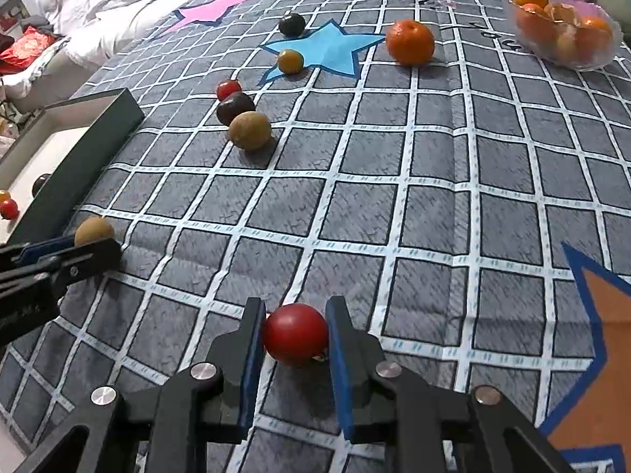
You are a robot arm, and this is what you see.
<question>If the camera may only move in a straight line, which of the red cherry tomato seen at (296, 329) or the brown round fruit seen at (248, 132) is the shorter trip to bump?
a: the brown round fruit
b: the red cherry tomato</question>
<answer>b: the red cherry tomato</answer>
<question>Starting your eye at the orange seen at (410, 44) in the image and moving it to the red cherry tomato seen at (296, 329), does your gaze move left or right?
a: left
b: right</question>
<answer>a: left</answer>
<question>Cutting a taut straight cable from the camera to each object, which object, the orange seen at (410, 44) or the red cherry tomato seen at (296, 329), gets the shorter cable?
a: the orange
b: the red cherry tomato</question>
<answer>b: the red cherry tomato</answer>
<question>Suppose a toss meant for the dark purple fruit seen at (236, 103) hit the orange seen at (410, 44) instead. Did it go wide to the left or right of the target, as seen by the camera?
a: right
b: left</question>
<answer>a: right</answer>
